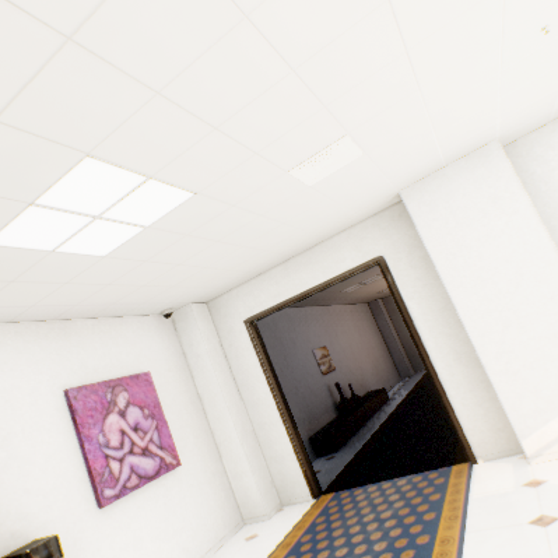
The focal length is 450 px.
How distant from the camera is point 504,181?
4.70m

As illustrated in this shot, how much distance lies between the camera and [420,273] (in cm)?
535

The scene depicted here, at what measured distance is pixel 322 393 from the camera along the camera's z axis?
9.82 m

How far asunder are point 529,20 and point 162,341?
4850mm

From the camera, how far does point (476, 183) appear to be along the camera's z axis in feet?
15.7

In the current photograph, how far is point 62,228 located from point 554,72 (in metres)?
3.81

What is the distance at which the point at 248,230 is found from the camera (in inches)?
169

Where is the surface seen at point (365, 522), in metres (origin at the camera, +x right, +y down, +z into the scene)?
(0.83, 2.40, 4.36)

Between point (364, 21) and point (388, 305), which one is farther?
point (388, 305)

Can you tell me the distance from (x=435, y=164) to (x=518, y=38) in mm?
1719

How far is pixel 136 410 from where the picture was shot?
4834 mm

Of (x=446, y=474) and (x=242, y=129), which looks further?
(x=446, y=474)

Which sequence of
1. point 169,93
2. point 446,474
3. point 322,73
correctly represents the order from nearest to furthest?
point 169,93, point 322,73, point 446,474

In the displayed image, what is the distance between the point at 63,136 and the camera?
204 centimetres

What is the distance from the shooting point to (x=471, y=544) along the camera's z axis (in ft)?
10.9

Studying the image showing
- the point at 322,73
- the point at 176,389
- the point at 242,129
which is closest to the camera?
the point at 322,73

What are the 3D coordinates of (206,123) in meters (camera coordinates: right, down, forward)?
(-0.41, -0.83, 2.44)

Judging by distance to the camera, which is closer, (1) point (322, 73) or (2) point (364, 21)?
(2) point (364, 21)

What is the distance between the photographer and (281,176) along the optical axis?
348cm

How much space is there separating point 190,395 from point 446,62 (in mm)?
4685

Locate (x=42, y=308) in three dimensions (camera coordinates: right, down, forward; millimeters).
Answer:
(-2249, 283, 4004)

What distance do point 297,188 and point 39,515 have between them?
350 centimetres

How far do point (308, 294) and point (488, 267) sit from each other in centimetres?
206
